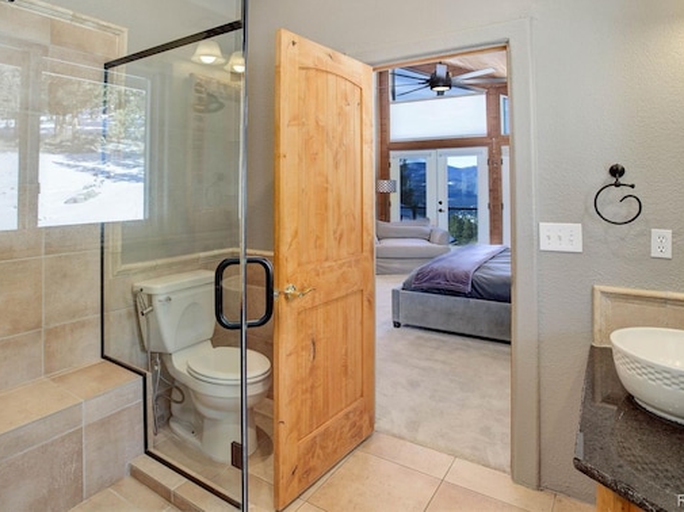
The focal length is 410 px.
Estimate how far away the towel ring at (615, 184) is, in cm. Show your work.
Edge pixels: (617, 163), (617, 225)
Real span ≈ 25.9 cm
Apparent span = 225 − 163 = 62 px
Distance from the camera = focal length × real span / apparent span = 410 × 25.9 / 62 = 171.3 cm
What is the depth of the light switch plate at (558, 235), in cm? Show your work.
Edge pixels: (538, 236), (582, 238)
Real span ≈ 19.3 cm
Apparent span = √((582 − 538)² + (238 − 236)²) = 44 px
Distance from the camera = focal length × real span / apparent span = 410 × 19.3 / 44 = 179.8 cm
